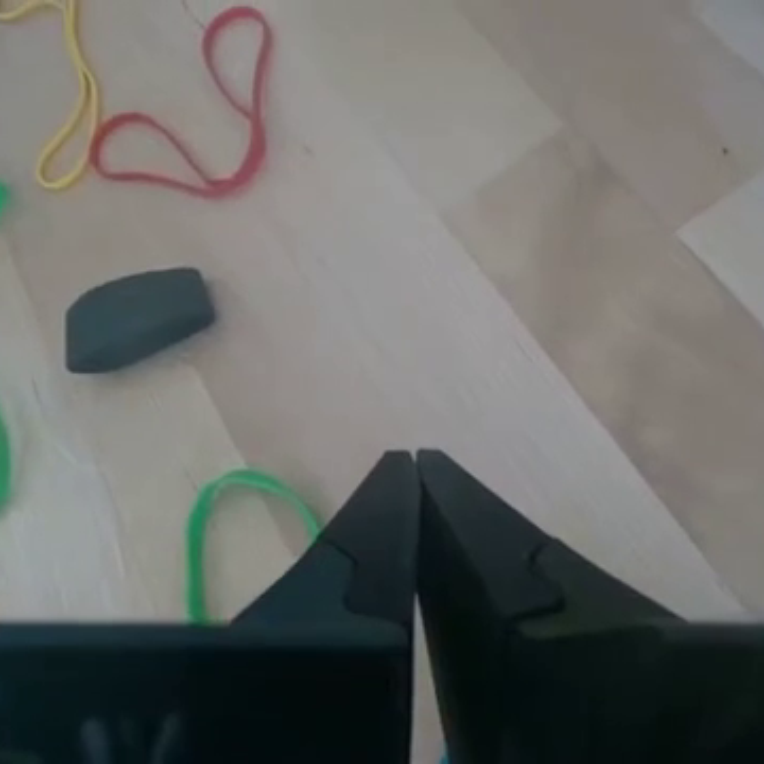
Width across the small black block at (149,308), please. Tell me briefly.
Answer: Something like 3 cm.
Along whichever side is longest, how long is the small black block at (149,308)? Answer in a sentence.
Answer: My estimate is 5 cm.
